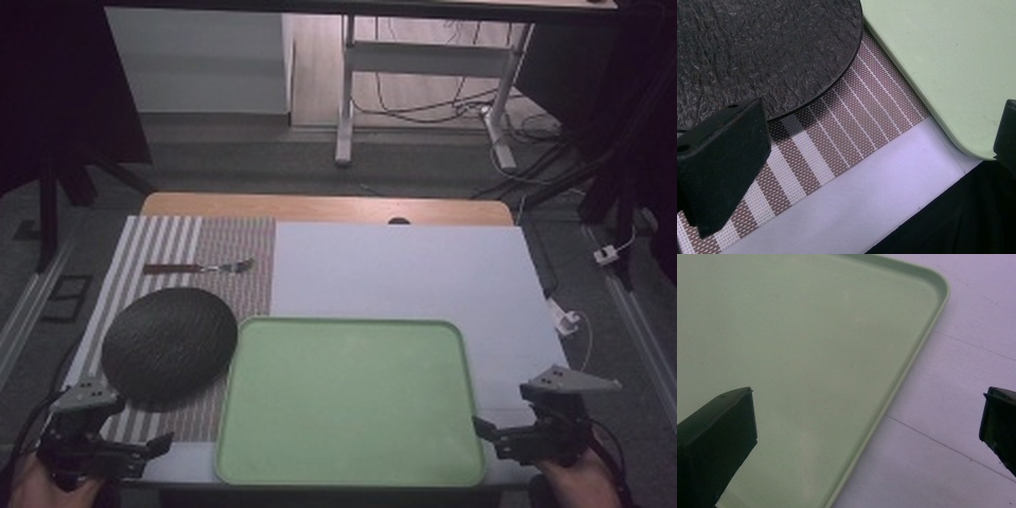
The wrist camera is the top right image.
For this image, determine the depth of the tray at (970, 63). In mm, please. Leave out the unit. 213
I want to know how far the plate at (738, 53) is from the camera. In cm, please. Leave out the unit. 18.4
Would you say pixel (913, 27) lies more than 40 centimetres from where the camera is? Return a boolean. false
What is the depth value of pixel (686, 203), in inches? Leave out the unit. 2.4
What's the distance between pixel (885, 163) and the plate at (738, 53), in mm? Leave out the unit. 141
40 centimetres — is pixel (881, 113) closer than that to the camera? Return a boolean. true
